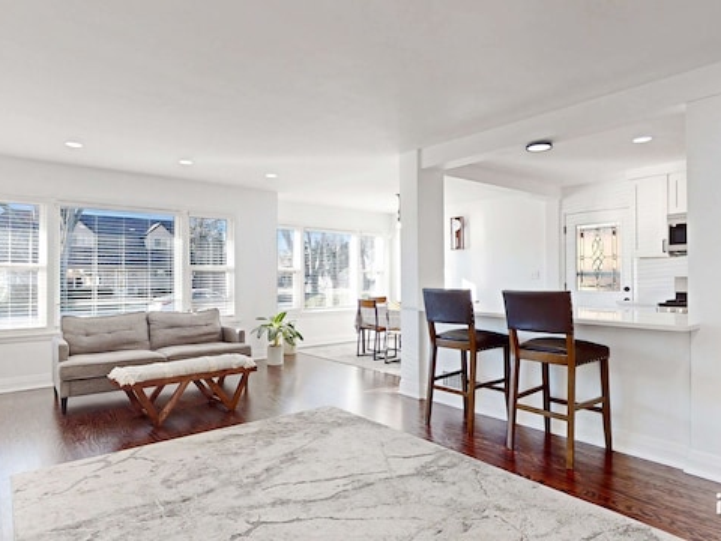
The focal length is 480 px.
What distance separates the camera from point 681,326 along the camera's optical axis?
296 cm

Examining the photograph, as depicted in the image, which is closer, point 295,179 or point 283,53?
point 283,53

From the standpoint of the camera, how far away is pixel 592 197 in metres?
6.50

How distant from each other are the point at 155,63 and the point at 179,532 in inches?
98.7

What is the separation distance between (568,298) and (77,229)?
16.6 ft

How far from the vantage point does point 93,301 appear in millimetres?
5416

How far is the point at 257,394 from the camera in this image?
4686 millimetres

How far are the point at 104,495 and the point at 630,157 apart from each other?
5489 millimetres

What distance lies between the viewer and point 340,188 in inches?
269

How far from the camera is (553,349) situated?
3134 mm

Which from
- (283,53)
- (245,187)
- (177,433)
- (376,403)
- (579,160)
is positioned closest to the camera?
(283,53)

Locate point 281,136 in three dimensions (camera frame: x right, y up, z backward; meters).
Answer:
(-0.71, 1.20, -4.25)

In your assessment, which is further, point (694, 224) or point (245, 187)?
point (245, 187)

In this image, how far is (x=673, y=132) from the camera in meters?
4.35

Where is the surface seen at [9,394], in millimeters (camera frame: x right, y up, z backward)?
(-3500, -1235, -4578)

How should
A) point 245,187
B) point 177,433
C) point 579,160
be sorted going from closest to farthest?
point 177,433 < point 579,160 < point 245,187

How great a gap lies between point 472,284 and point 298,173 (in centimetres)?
374

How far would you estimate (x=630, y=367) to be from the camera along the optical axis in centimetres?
333

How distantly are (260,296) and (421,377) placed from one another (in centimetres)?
305

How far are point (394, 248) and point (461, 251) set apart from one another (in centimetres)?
155

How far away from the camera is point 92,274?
541 centimetres

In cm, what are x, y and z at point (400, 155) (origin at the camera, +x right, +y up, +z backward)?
(40, 117, -497)

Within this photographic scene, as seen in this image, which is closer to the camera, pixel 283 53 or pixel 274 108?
pixel 283 53
